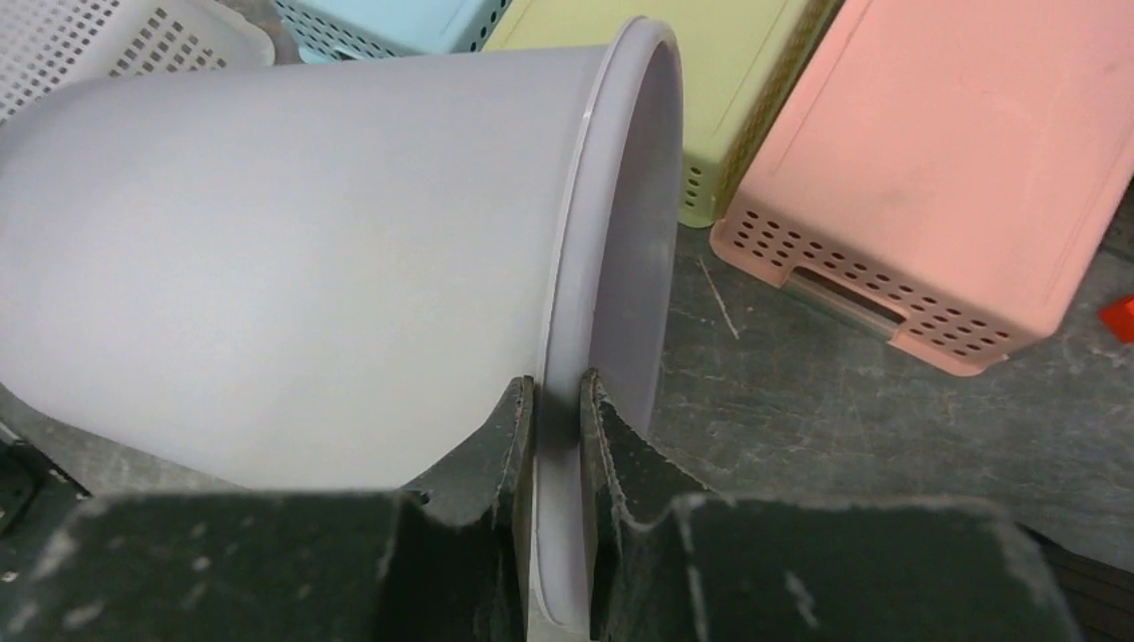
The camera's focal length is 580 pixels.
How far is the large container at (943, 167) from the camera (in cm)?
32.5
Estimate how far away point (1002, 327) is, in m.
0.328
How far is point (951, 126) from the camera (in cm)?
34.8
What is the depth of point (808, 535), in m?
0.033
